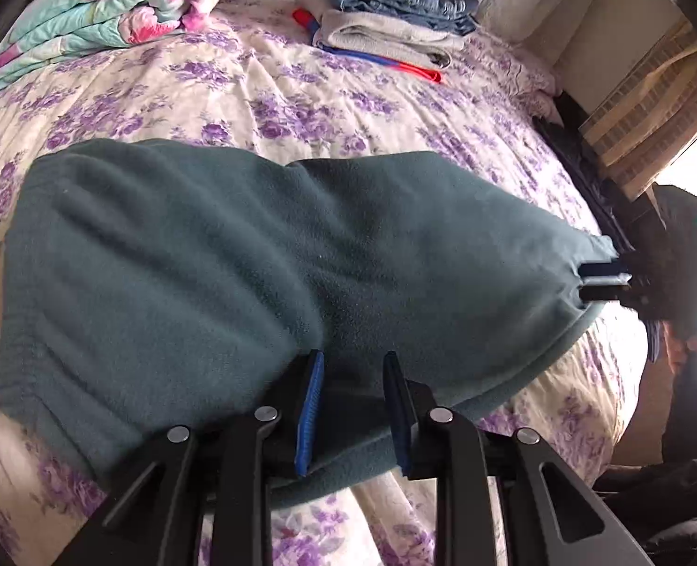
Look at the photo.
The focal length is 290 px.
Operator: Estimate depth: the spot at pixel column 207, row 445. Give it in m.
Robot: 0.065 metres.
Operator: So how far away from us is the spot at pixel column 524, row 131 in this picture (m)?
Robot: 0.449 metres.
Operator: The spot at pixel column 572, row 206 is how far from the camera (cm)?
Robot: 37.6 centimetres.
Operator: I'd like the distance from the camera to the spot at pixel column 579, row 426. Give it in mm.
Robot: 155 millimetres.
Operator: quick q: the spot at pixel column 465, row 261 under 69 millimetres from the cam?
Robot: No.
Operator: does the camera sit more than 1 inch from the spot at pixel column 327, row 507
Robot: Yes.
